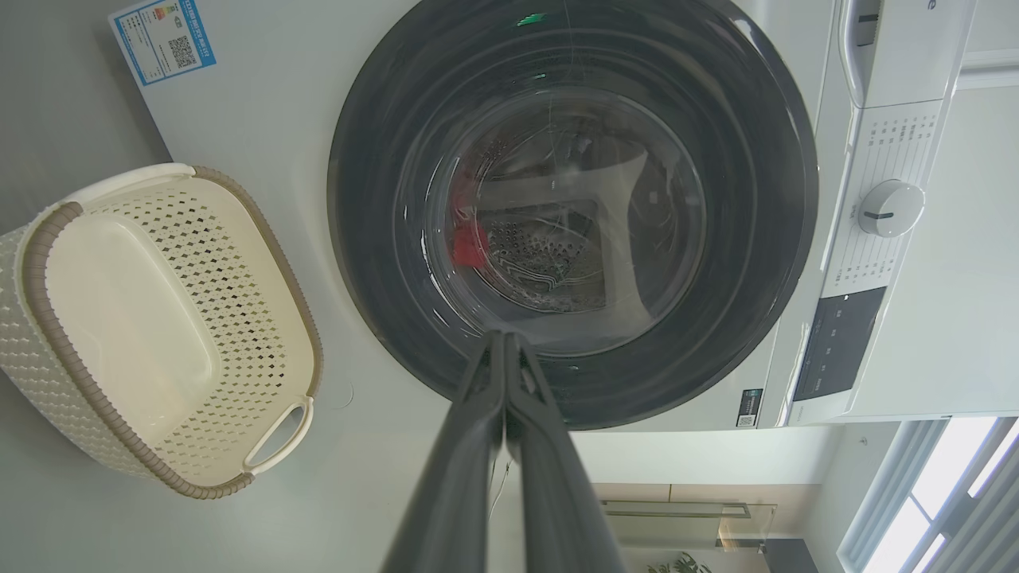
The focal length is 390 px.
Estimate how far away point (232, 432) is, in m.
0.432
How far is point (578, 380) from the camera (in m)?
0.465
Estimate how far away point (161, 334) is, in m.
0.436
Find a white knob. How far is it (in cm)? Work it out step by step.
Position in the image: (889, 207)
Edge pixels: (881, 236), (899, 180)
Apparent size = sqrt((899 - 881)^2 + (236 - 180)^2) = 59 px
Physical size: about 5.0 cm
Depth = focal length * physical size / apparent size = 390 * 5.0 / 59 = 33.1 cm
